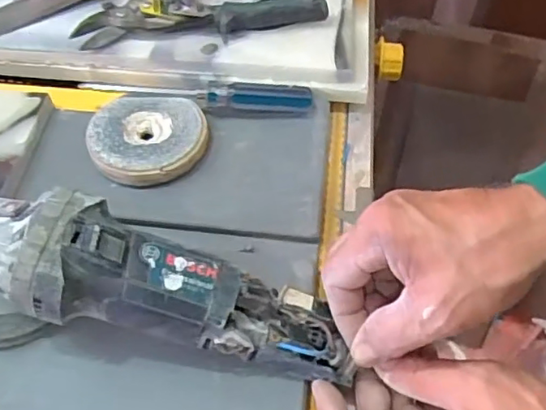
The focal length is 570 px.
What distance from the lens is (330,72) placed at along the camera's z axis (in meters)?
0.520

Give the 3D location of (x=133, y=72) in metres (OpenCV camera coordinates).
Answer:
(-0.133, -0.126, 0.536)

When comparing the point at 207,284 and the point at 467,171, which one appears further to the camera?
the point at 467,171

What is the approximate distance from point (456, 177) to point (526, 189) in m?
0.779

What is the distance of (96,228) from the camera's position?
1.085 feet

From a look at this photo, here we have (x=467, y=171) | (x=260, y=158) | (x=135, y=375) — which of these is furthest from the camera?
(x=467, y=171)

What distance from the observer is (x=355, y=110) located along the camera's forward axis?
0.540 m

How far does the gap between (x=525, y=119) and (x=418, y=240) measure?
2.576ft

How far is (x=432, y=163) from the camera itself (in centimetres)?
105.0

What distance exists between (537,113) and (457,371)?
784mm

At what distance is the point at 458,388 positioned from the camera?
1.058 feet

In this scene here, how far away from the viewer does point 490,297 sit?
297 millimetres

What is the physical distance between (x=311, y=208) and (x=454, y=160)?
66.2 centimetres

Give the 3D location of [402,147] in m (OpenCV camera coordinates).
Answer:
(0.235, -0.105, 1.034)

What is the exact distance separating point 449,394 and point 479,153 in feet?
2.570

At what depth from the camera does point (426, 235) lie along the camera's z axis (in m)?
0.308

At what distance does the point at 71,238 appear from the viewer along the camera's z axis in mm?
326

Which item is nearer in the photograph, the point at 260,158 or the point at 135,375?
the point at 135,375

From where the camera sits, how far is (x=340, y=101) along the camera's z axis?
53.4 centimetres

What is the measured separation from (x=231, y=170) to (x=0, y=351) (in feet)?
0.722

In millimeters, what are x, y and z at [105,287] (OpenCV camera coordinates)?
(-97, 48, 330)

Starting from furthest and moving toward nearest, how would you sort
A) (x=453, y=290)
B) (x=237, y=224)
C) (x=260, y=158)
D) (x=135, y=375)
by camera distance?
1. (x=260, y=158)
2. (x=237, y=224)
3. (x=135, y=375)
4. (x=453, y=290)

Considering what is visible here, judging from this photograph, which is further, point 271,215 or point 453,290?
point 271,215
